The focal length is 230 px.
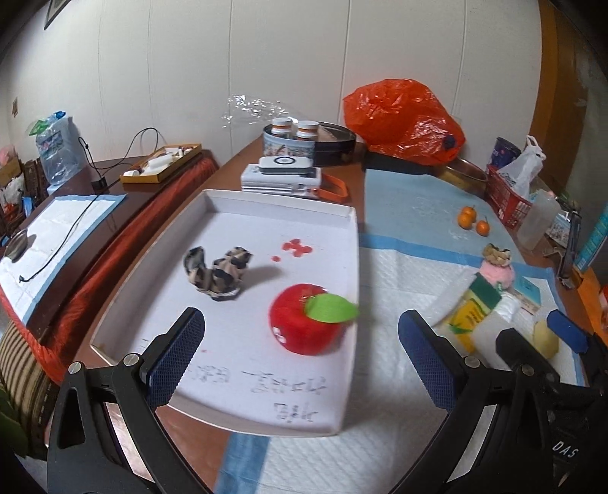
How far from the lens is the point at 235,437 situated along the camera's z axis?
148mm

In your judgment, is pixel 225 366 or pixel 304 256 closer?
pixel 225 366

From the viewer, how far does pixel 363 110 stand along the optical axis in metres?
0.478

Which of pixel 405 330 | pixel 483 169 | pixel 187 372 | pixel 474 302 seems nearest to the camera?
pixel 405 330

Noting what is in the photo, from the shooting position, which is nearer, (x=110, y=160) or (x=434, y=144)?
(x=434, y=144)

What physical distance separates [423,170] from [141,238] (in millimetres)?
723

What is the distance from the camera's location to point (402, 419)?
0.534 ft

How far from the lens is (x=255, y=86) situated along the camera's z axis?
648 millimetres

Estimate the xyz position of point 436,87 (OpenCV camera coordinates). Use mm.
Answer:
(441, -527, 536)

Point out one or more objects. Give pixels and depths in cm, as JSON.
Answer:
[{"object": "white tray", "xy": [353, 243], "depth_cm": 29.2}]

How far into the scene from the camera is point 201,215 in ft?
1.195

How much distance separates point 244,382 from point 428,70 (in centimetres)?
89.3

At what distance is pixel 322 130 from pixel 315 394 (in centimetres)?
60.0

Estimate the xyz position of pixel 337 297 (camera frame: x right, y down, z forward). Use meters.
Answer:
(0.031, 0.042, 0.199)

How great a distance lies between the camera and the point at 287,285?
277 millimetres

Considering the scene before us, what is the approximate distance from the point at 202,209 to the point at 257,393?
0.975 feet

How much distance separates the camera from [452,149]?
451 millimetres

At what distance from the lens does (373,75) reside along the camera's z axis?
56.6cm
